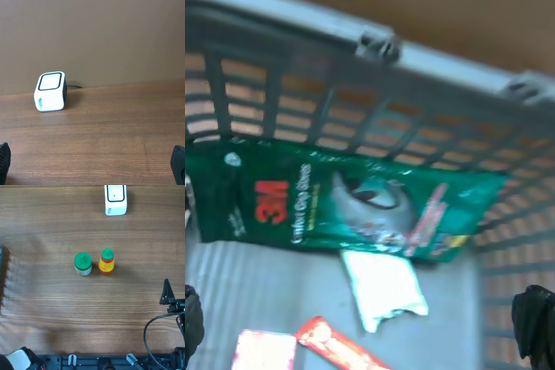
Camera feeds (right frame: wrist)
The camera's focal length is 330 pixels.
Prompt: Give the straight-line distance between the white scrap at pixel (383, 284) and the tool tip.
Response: 28.5 cm

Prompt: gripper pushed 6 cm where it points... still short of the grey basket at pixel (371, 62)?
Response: Yes

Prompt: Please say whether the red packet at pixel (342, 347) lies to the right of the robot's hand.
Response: No

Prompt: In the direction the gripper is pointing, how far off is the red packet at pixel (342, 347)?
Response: 17.2 cm

